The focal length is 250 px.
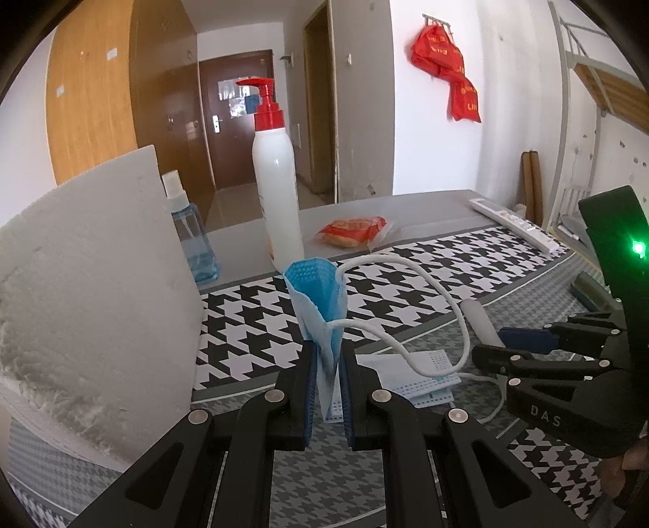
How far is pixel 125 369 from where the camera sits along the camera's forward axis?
8.5 centimetres

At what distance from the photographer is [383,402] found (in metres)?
0.072

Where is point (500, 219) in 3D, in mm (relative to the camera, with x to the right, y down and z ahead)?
(297, -108, 341)

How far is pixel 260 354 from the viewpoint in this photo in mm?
185

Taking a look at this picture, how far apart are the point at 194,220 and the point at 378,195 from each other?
4.542 ft

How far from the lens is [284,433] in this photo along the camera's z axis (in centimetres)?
6.3

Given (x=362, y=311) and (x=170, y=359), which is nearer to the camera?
(x=170, y=359)

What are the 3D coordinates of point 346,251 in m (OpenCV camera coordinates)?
(0.024, -0.037, 0.293)

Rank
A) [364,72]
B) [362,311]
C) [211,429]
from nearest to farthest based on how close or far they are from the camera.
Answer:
[211,429] → [362,311] → [364,72]

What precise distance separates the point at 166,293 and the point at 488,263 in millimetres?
334

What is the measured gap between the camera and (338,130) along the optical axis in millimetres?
1690

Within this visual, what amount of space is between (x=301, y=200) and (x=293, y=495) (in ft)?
8.806

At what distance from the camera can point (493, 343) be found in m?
0.161

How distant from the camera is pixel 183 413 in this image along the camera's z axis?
13.0 centimetres

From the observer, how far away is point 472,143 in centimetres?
121.9

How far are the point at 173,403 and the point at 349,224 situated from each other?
0.263 m

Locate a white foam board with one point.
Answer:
(93, 293)

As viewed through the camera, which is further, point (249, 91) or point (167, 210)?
point (249, 91)
